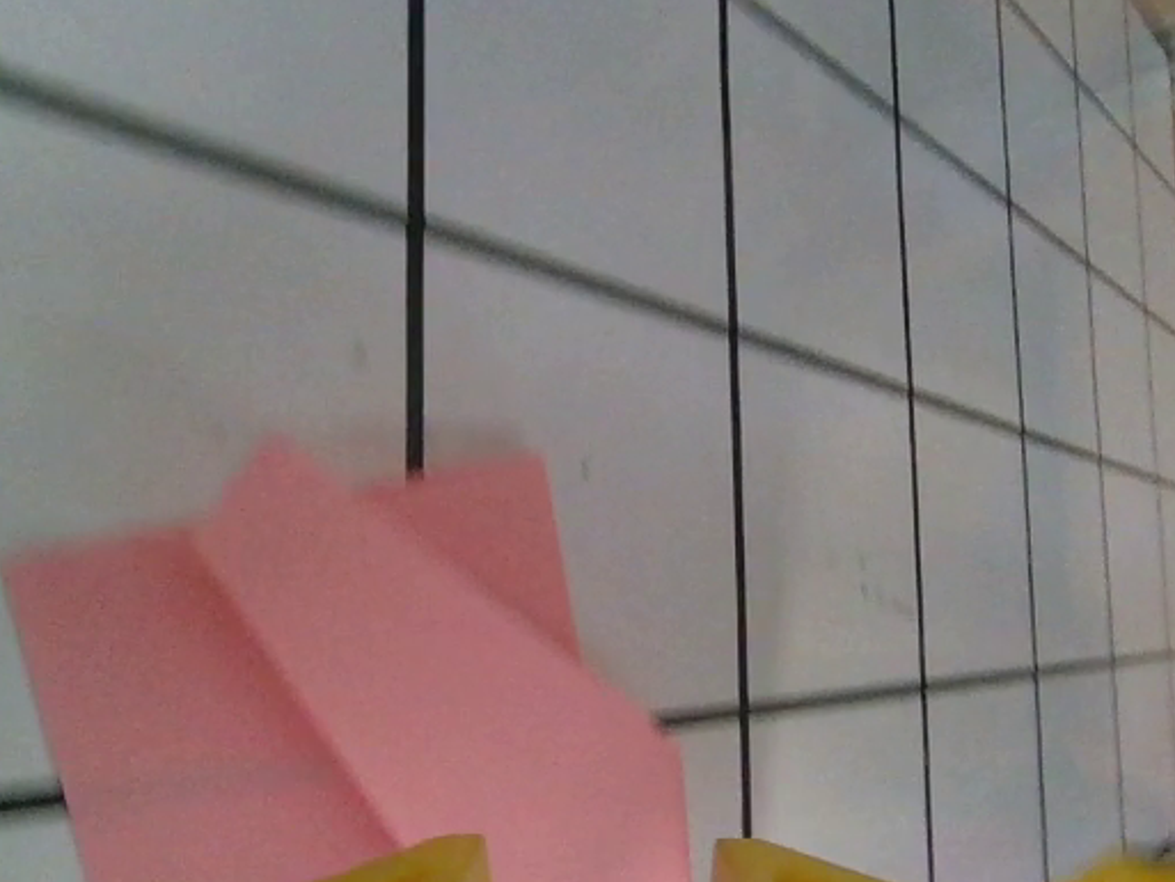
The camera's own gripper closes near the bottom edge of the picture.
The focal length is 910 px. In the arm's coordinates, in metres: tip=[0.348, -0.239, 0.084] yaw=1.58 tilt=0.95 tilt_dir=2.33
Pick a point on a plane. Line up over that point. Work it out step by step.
Plane: pixel (385, 709)
Spot straight below the gripper: (266, 805)
Offset right in the image ≈ 0.019 m
Offset up in the image ≈ 0.015 m
Image right, in the arm's axes = (cos(yaw), sin(yaw)) = (cos(1.58), sin(1.58)) = (-0.009, 1.000)
Image up, in the arm's axes = (-sin(yaw), cos(yaw)) = (-1.000, -0.009)
Move = offset right · image right + offset up · image up = 0.019 · (-0.009, 1.000) + 0.015 · (-1.000, -0.009) = (-0.015, 0.019) m
New position = tip + move = (0.348, -0.239) + (-0.015, 0.019) = (0.333, -0.220) m
Length of the move = √((-0.015)² + 0.019²) = 0.024 m
Lined up already (within 0.02 m)? 0.024 ≥ 0.02, so no
